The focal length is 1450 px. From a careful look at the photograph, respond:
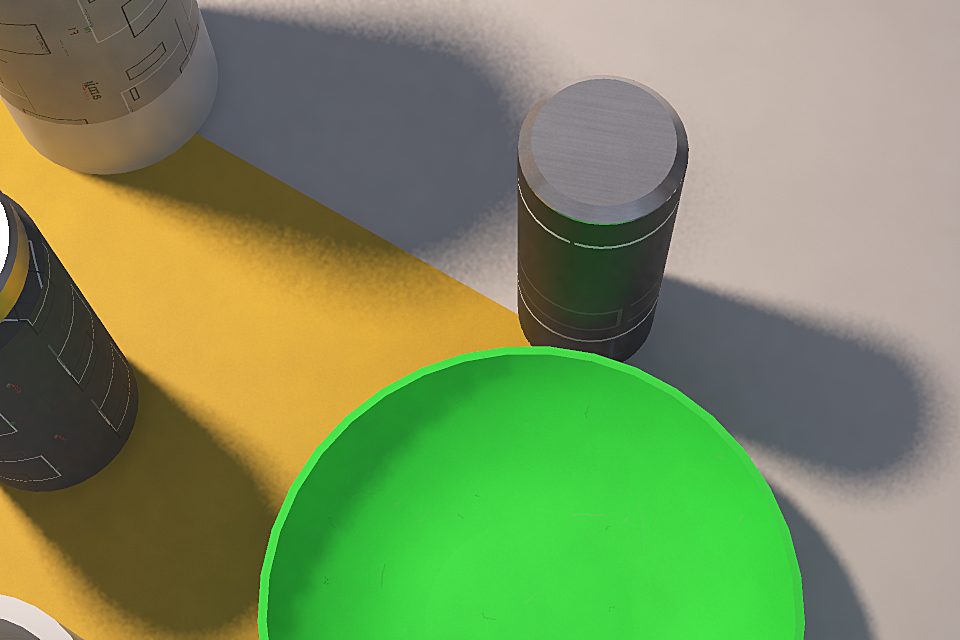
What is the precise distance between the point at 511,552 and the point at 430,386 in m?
0.068

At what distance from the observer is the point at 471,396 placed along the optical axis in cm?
52.7

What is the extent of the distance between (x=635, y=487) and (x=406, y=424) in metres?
0.087

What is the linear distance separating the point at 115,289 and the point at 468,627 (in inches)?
7.74

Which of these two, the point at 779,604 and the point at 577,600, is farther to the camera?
the point at 577,600

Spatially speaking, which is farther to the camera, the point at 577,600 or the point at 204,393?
the point at 204,393

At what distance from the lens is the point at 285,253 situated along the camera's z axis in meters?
0.583

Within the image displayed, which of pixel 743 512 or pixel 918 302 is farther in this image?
pixel 918 302

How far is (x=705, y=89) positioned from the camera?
2.003ft

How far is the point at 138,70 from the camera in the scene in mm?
545

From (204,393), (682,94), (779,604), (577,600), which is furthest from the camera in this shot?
(682,94)

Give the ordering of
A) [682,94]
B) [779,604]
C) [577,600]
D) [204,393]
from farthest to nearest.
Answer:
1. [682,94]
2. [204,393]
3. [577,600]
4. [779,604]

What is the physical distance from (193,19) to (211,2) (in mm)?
68

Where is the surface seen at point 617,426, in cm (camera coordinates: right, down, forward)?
(5.0, 3.9, 52.7)

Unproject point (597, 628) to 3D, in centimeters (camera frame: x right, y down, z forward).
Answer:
(4.2, 11.0, 51.7)

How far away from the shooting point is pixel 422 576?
52.6 cm

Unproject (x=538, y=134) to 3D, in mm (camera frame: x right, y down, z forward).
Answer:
(18, -57, 448)

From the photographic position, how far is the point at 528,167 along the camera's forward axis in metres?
0.446

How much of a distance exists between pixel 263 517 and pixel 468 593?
0.271ft

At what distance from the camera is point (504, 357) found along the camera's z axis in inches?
20.38

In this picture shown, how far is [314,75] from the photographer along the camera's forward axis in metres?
0.618

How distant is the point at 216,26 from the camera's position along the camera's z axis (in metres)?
0.629

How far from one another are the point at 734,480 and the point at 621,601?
0.061 m
